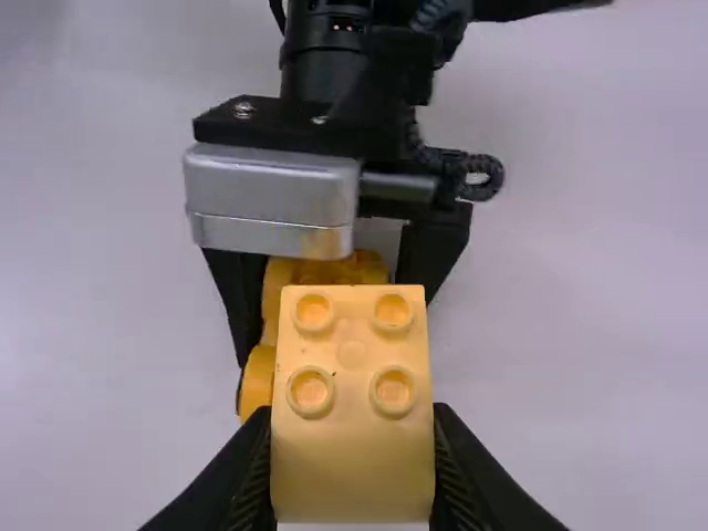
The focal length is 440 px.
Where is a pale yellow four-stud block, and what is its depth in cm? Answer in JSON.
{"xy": [351, 441], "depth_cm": 8.4}
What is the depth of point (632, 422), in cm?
20.7
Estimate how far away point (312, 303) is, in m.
0.097
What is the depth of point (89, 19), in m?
0.302
